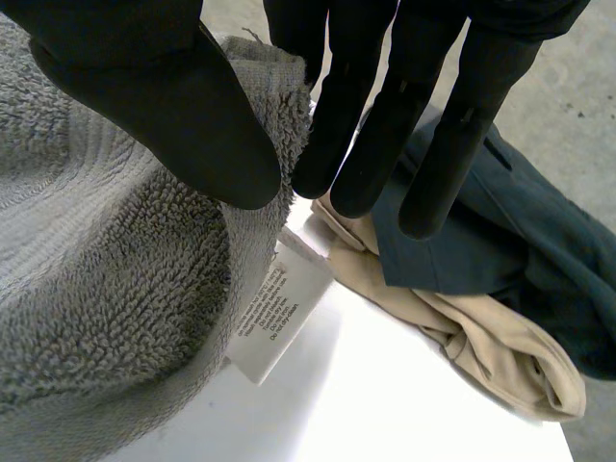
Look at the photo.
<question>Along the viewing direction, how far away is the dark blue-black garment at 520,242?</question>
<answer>23.7 centimeters</answer>
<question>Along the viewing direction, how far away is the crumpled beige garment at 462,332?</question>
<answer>27.8 centimeters</answer>
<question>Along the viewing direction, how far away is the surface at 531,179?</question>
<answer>23.9 centimeters</answer>
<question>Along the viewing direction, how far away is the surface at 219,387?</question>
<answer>18.2 centimeters</answer>
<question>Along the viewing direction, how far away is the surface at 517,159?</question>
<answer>24.8 centimeters</answer>
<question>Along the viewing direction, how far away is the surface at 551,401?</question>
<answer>25.3 centimeters</answer>
